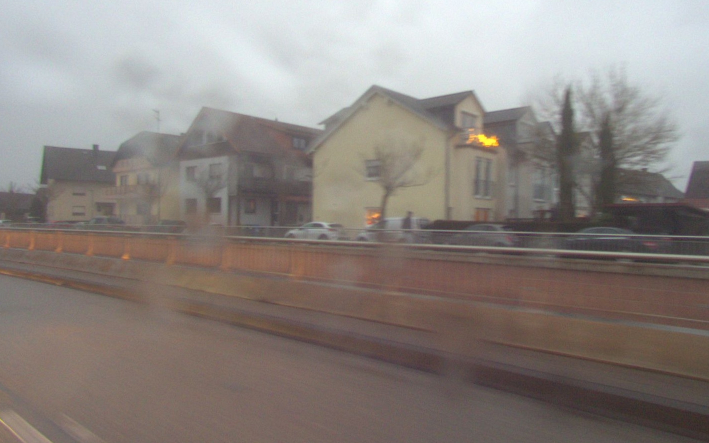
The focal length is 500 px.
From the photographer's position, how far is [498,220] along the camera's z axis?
83.8 ft

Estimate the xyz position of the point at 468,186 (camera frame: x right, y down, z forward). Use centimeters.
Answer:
(635, -190, 2742)

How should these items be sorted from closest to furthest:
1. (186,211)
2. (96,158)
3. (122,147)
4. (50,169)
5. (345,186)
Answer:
1. (345,186)
2. (186,211)
3. (122,147)
4. (50,169)
5. (96,158)

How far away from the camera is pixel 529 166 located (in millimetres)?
30817

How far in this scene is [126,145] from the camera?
166 ft

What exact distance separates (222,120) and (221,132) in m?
1.99

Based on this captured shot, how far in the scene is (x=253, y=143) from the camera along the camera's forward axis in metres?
40.3

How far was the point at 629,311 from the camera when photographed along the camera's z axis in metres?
12.0

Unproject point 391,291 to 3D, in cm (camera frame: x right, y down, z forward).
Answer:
(129, 232, 1713)

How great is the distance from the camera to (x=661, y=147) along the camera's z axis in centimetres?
2341

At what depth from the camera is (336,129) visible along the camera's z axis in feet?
106

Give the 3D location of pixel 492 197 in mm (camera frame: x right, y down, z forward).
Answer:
(8151, -1381, 29119)

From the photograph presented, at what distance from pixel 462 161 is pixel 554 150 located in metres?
5.27

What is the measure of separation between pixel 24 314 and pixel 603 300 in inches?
487

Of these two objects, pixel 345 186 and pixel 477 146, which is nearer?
pixel 477 146

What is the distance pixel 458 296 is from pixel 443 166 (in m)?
13.1

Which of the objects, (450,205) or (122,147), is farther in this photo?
(122,147)

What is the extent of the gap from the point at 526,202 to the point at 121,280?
2564 centimetres

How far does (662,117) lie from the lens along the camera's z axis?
2444 cm

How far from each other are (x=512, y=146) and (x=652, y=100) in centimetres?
860

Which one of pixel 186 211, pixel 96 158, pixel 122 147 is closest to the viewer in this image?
pixel 186 211

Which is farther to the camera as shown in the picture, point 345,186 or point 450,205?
point 345,186

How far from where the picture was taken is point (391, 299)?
1687cm
